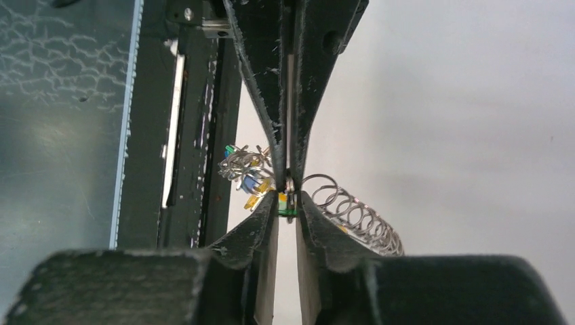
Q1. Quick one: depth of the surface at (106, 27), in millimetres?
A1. 429 mm

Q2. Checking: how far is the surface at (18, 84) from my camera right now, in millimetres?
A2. 418 mm

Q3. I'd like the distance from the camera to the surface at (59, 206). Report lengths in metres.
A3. 0.422 m

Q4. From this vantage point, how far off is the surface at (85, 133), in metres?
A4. 0.425 m

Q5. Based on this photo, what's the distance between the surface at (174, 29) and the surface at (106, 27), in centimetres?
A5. 10.0 cm

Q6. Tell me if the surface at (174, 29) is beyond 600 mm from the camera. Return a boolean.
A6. false

